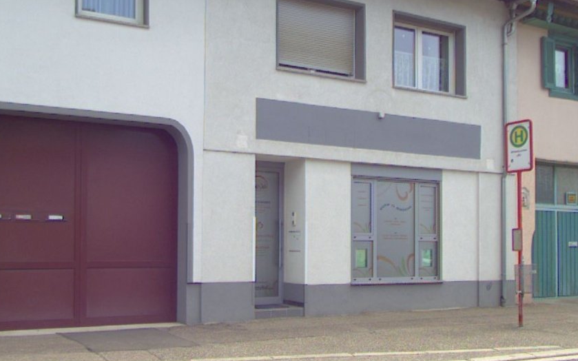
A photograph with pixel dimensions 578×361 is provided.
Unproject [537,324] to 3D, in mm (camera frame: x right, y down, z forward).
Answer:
(3785, 2131, 10762)

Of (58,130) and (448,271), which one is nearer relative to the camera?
(58,130)

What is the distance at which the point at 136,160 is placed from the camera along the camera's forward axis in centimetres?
1028

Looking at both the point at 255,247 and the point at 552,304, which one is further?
the point at 552,304

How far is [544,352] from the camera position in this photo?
854cm

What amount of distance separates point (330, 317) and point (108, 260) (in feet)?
11.9

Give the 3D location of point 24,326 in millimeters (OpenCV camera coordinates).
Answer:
(-3703, 1948, 9058)

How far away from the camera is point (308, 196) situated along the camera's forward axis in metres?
11.7

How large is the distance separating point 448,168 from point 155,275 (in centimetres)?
629

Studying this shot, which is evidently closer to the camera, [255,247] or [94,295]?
[94,295]

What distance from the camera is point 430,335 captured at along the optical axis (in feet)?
30.5

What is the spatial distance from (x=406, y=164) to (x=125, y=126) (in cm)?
542

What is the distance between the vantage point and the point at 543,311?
1225 centimetres

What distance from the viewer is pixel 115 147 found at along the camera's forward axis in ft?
33.2

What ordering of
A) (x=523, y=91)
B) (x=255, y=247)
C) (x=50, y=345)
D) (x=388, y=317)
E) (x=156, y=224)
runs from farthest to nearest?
1. (x=523, y=91)
2. (x=255, y=247)
3. (x=388, y=317)
4. (x=156, y=224)
5. (x=50, y=345)

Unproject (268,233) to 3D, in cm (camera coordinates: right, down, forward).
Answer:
(-38, 90, 1199)

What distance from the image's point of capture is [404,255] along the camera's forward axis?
12.9 meters

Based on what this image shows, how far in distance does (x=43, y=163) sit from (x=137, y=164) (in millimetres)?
1462

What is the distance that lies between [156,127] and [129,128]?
0.41 m

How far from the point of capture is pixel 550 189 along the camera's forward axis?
15.9m

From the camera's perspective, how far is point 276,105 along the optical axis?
11329 millimetres

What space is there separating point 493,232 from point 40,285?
9001 mm

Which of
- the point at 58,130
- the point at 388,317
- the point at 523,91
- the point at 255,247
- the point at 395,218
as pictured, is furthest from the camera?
the point at 523,91
